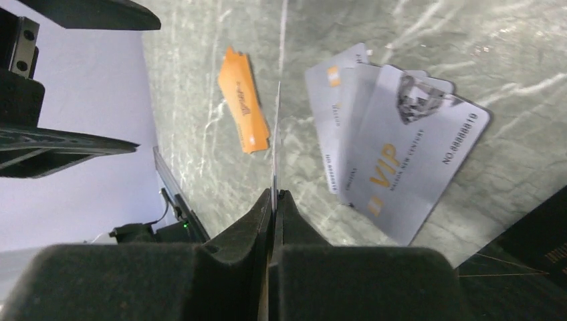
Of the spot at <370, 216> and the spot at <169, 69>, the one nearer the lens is the spot at <370, 216>.
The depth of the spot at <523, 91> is 102 millimeters.
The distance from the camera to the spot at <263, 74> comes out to 241 millimeters.
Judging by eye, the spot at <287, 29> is 201 millimeters from the camera.
